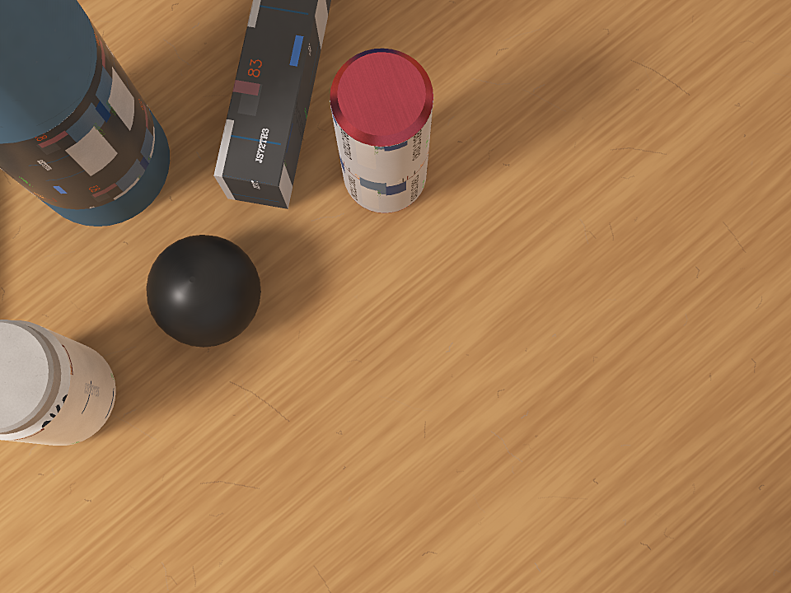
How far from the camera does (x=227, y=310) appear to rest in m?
0.55

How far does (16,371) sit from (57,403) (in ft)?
0.09

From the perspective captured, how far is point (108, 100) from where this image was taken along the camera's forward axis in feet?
1.64

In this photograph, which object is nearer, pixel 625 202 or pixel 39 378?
pixel 39 378

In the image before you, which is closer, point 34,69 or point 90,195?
point 34,69

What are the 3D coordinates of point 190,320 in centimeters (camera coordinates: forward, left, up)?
(54.9, 11.5, -1.4)

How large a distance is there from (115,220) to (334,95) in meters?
0.20

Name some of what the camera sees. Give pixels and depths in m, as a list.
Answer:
- can [382, 128]: 0.490 m

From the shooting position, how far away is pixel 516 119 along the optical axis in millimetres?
632

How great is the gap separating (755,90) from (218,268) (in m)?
0.37

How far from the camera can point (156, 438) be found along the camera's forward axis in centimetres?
59.5

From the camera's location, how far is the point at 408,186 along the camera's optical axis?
57.5cm

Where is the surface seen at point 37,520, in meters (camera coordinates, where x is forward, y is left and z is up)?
(0.586, 0.215, -0.135)

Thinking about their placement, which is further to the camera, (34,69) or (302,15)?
(302,15)

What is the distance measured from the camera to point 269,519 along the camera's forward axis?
0.59 metres

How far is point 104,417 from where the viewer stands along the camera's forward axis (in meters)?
0.58

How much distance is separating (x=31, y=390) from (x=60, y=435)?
6.0cm

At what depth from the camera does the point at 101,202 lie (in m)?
0.58
